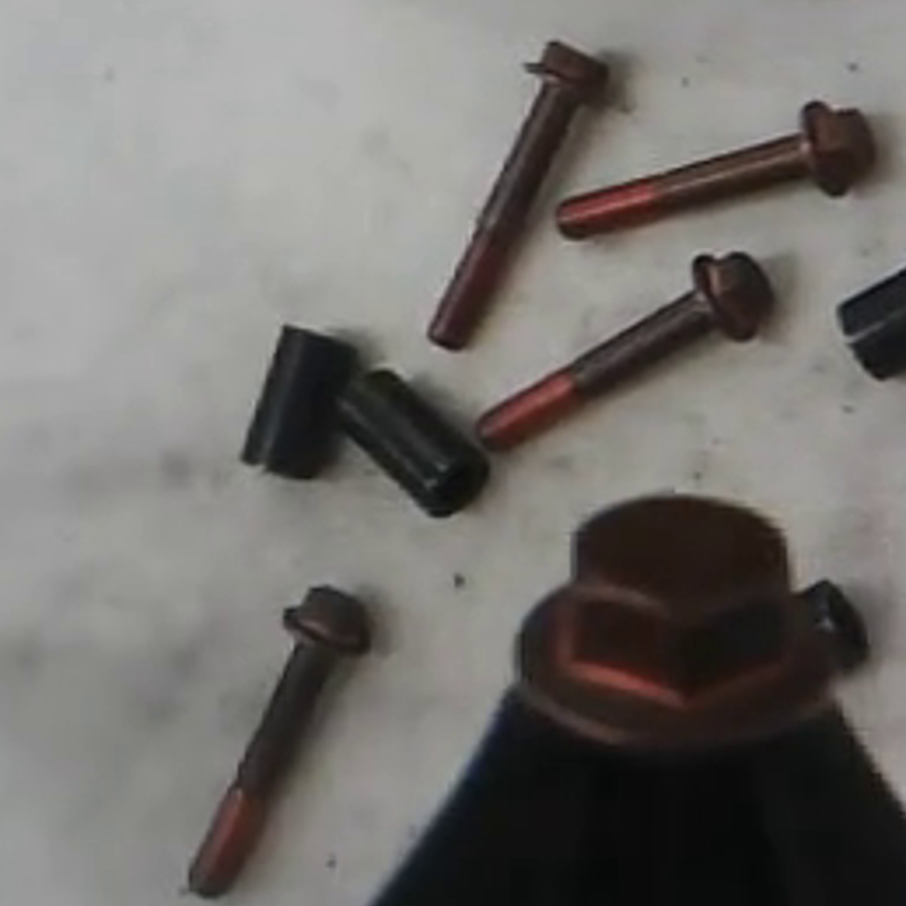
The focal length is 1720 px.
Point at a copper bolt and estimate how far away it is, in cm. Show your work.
Location: (571, 75)
Endpoints: (430, 337), (581, 53)
Apparent size = √((581 − 430)² + (337 − 53)²) = 322 px
Actual size ≈ 7.2 cm
Distance from the camera = focal length × actual size ÷ apparent size = 1720 × 7.2 ÷ 322 = 38.5 cm
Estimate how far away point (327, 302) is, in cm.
41.0
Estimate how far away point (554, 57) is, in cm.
37.7
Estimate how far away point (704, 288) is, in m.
0.348
